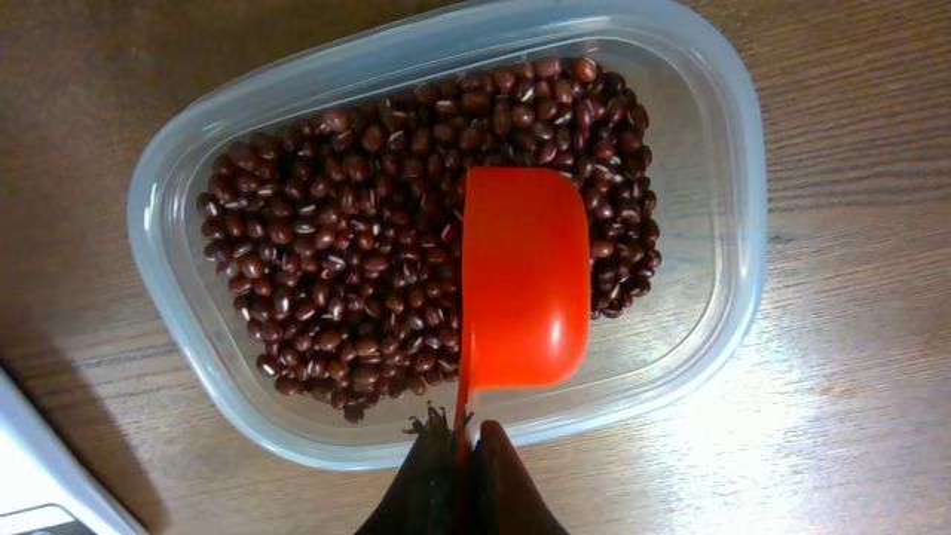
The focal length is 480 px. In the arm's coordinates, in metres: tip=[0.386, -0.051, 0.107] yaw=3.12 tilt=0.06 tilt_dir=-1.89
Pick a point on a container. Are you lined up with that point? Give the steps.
Container: pixel (464, 43)
Going straight down, the gripper lands at: (469, 389)
Error right in the picture ≈ -0.002 m
Error up in the picture ≈ 0.074 m
Picture right, in the arm's axes = (cos(yaw), sin(yaw)) = (cos(3.12), sin(3.12)) = (-1.000, 0.022)
Picture up, in the arm's axes = (-sin(yaw), cos(yaw)) = (-0.022, -1.000)
Move = error right · picture right + error up · picture up = -0.002 · (-1.000, 0.022) + 0.074 · (-0.022, -1.000) = (0.000, -0.074) m
Goal = tip + move = (0.386, -0.051) + (0.000, -0.074) = (0.386, -0.125) m
Distance to move = √(0.000² + (-0.074)²) = 0.074 m
Lined up (within 0.02 m)? 0.074 ≥ 0.02, so no
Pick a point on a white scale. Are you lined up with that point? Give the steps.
White scale: pixel (54, 500)
Going straight down, the gripper lands at: (469, 389)
Error right in the picture ≈ -0.197 m
Error up in the picture ≈ -0.123 m
Picture right, in the arm's axes = (cos(yaw), sin(yaw)) = (cos(3.12), sin(3.12)) = (-1.000, 0.022)
Picture up, in the arm's axes = (-sin(yaw), cos(yaw)) = (-0.022, -1.000)
Move = error right · picture right + error up · picture up = -0.197 · (-1.000, 0.022) + (-0.123) · (-0.022, -1.000) = (0.200, 0.119) m
Goal = tip + move = (0.386, -0.051) + (0.200, 0.119) = (0.586, 0.068) m
Distance to move = √(0.200² + 0.119²) = 0.233 m
Lined up (within 0.02 m)? 0.233 ≥ 0.02, so no
